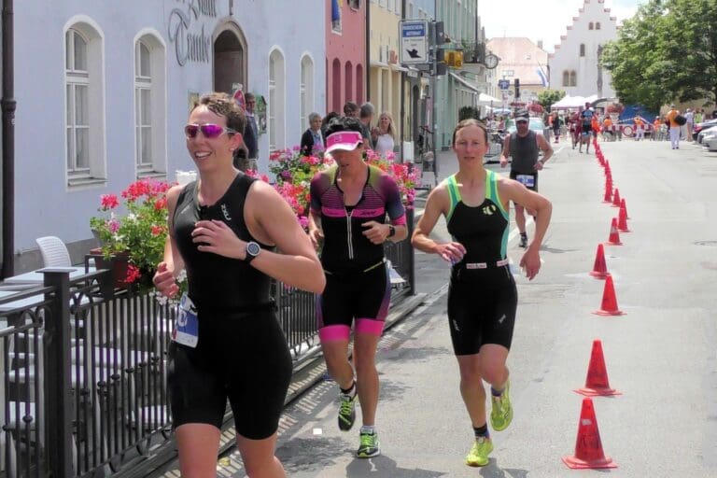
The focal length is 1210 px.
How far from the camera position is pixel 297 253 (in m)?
4.28

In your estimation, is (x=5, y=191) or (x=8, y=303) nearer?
(x=8, y=303)

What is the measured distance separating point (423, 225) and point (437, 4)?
4543 cm

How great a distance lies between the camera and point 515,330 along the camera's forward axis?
10625 millimetres

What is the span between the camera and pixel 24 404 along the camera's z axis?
5152mm

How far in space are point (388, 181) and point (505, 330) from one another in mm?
1071

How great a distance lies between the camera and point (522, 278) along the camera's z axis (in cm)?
1398

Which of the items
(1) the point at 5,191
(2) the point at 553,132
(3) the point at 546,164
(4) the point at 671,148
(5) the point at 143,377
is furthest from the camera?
(2) the point at 553,132

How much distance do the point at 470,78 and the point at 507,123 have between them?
13.6 metres

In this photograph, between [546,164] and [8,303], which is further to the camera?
[546,164]

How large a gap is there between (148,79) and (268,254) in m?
13.5

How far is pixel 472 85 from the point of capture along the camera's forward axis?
67250mm

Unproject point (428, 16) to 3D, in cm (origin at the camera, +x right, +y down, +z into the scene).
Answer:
(284, -897, 4866)

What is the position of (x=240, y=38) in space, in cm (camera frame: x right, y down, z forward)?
(-202, -342, 2064)

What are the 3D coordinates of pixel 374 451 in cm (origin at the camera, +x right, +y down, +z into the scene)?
(9, 117, 663)

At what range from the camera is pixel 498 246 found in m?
6.41

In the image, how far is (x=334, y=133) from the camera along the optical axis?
6.61 meters

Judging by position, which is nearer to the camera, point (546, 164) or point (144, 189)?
point (144, 189)

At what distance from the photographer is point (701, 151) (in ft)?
163

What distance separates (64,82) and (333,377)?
28.1ft

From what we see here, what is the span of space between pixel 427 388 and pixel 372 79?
28.6 metres

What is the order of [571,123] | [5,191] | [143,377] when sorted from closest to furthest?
[143,377] → [5,191] → [571,123]

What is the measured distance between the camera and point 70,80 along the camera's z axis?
14680mm
